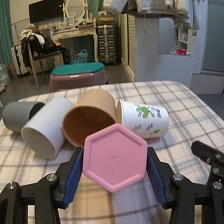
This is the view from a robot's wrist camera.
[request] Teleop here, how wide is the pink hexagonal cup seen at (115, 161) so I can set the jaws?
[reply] Approximately 4.7 centimetres.
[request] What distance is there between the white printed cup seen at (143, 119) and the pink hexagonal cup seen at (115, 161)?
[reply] Approximately 12.4 centimetres.
